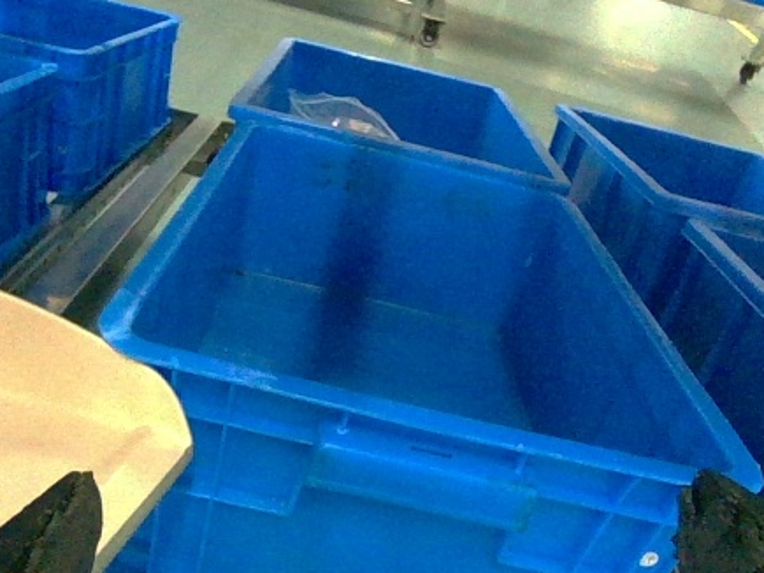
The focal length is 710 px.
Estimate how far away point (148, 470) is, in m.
0.262
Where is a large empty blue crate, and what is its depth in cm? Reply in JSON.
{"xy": [427, 341], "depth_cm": 70.3}
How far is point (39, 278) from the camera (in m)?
0.659
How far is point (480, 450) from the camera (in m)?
0.317
